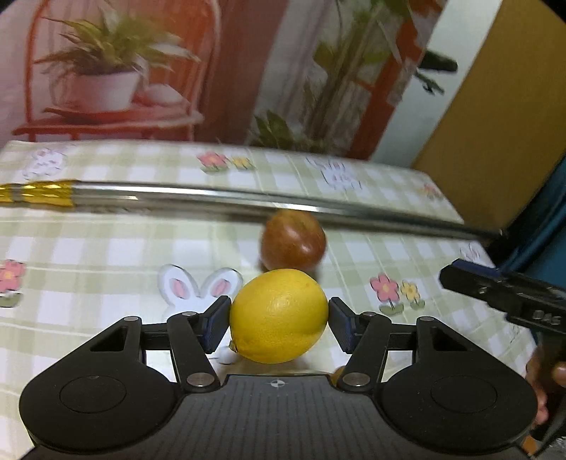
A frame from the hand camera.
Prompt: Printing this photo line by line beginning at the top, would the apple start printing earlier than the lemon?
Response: Yes.

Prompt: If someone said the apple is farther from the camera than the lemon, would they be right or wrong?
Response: Right.

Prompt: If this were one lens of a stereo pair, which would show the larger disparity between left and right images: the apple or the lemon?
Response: The lemon.

